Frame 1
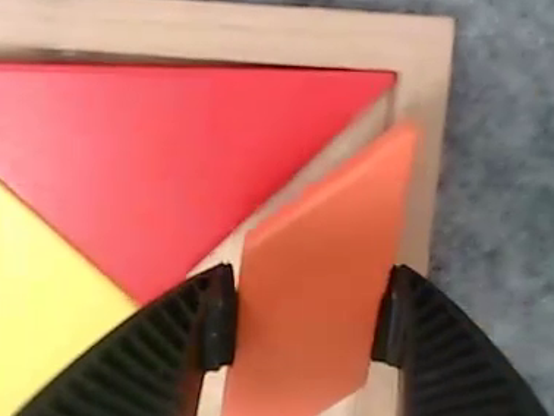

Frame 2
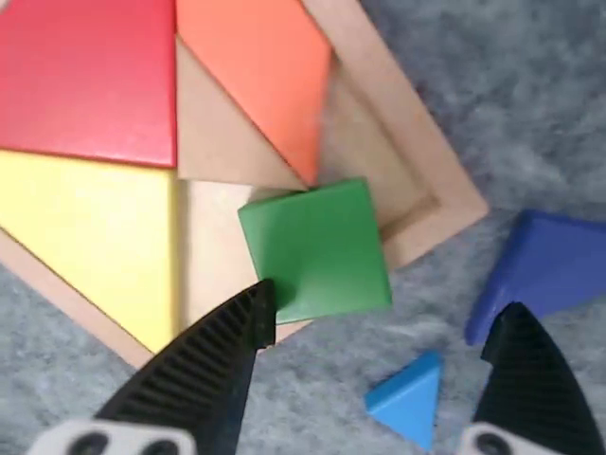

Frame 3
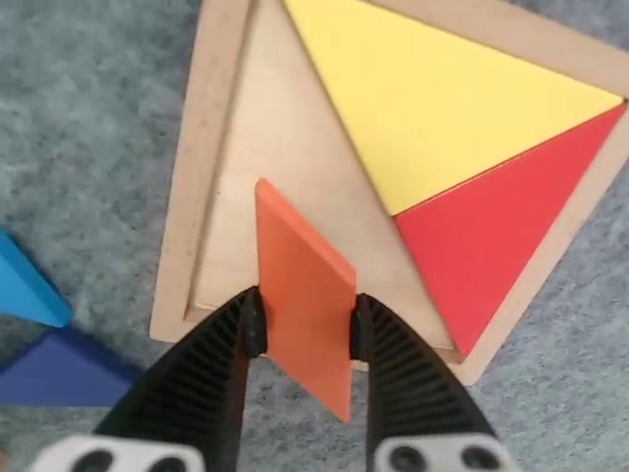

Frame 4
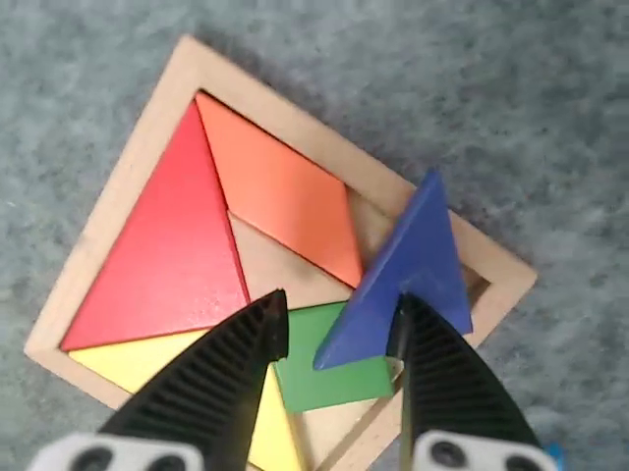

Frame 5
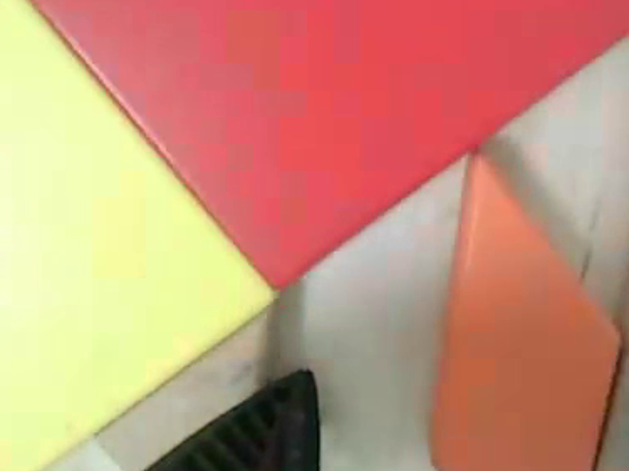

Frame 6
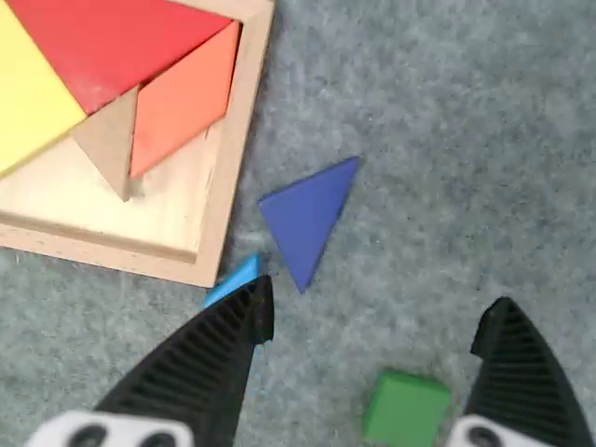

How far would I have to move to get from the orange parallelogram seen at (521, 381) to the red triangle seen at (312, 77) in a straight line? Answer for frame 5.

2.2 inches

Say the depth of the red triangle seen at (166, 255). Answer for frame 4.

5.7 inches

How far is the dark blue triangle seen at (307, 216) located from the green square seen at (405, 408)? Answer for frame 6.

4.3 inches

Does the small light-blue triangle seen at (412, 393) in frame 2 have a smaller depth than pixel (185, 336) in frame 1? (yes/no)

no

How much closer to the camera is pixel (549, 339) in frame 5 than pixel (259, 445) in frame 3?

3.7 inches

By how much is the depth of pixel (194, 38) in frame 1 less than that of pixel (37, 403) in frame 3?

1.4 inches

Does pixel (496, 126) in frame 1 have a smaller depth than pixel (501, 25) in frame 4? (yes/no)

no

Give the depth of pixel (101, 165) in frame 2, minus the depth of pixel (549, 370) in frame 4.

-0.9 inches

